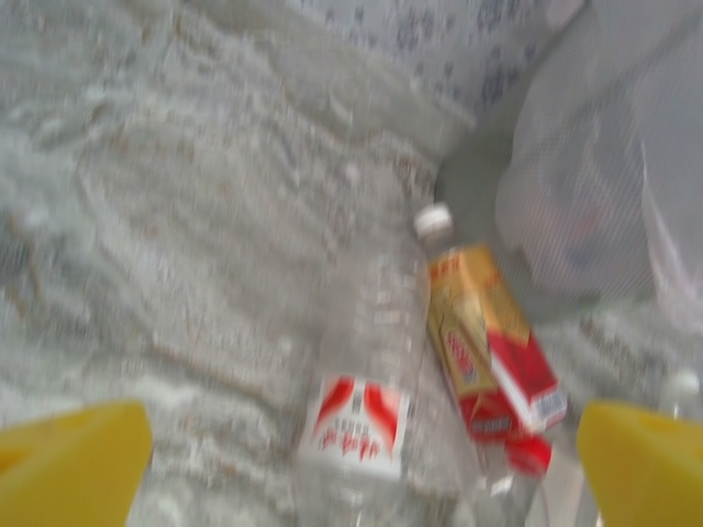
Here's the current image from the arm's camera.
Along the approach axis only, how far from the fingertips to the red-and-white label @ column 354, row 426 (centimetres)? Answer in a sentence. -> The gripper's remaining advance to be level with the red-and-white label @ column 354, row 426 is 10.7 cm.
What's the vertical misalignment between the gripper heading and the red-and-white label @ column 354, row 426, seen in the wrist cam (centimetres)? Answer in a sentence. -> Relative to where the jaws point in the wrist view, the red-and-white label @ column 354, row 426 is 11.1 cm down.
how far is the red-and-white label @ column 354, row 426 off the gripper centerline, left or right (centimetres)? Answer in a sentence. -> The lateral offset of the red-and-white label @ column 354, row 426 from the gripper fingertips is 0.4 cm left.
